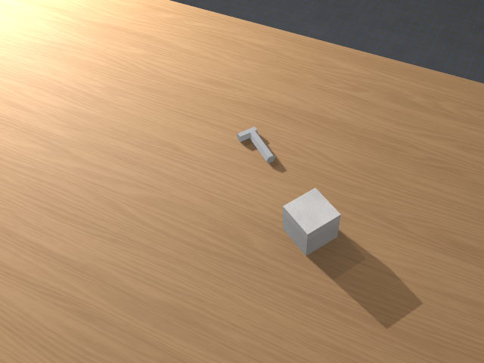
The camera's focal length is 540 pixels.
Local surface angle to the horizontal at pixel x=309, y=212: 0°
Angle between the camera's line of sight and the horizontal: 52°
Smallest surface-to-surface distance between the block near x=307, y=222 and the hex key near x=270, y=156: 2.3 inches
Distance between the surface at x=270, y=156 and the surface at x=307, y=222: 3.4 inches
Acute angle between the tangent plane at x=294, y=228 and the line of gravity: 0°
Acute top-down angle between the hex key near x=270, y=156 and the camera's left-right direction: 63°
